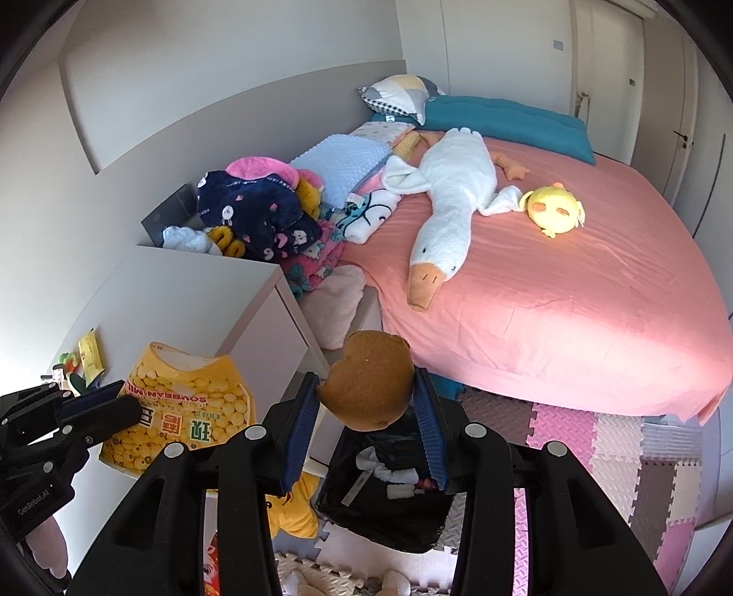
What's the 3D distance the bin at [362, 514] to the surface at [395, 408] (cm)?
83.1 centimeters.
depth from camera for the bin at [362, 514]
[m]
0.695 meters.
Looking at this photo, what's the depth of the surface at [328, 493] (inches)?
25.7 inches.
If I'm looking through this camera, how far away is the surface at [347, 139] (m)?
0.930 meters.
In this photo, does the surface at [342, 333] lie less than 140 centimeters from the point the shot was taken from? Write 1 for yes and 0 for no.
1
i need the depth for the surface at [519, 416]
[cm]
83.7 centimeters.
